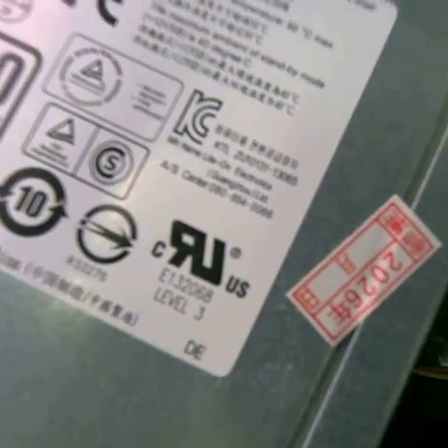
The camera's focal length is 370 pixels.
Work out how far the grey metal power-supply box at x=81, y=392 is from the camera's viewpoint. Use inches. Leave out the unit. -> 1.4
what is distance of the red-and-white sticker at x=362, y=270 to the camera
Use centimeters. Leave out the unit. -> 3.7
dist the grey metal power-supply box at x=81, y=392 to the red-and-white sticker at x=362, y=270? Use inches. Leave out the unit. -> 1.2
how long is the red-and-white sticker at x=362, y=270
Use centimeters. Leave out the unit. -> 1.5
